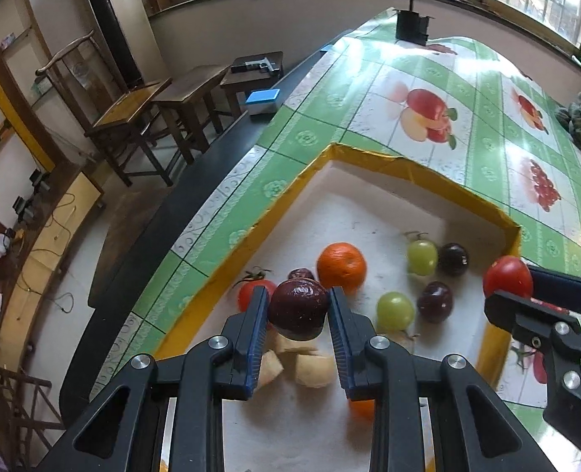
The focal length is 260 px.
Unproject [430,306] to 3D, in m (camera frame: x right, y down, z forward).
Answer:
(0.095, 0.048, 0.154)

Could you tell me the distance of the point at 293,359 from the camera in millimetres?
165

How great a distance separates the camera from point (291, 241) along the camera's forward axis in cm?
20.8

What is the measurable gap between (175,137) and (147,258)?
1244 mm

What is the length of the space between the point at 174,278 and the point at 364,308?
14.6 centimetres

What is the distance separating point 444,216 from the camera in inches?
7.90

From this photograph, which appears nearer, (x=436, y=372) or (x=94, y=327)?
(x=436, y=372)

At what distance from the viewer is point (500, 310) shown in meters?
0.089

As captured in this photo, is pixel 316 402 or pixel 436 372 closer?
pixel 436 372

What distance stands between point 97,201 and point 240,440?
5.351 feet

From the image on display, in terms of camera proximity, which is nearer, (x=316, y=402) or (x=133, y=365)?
(x=133, y=365)

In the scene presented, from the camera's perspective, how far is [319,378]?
0.139 meters

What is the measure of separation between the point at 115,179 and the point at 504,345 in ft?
6.364

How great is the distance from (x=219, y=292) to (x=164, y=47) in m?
1.867

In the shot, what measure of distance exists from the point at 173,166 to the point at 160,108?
401 mm

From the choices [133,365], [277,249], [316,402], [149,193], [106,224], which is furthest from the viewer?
[106,224]

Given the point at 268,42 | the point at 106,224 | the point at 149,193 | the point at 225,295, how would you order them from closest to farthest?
1. the point at 225,295
2. the point at 149,193
3. the point at 268,42
4. the point at 106,224

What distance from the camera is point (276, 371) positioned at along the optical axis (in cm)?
14.5

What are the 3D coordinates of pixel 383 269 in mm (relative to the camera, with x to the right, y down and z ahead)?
(72, 26, 190)

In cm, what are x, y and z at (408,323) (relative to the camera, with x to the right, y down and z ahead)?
(7.8, 5.8, 15.2)

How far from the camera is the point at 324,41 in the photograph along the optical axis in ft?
3.483

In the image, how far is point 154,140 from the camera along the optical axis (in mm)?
1562

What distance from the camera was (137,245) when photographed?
230 millimetres
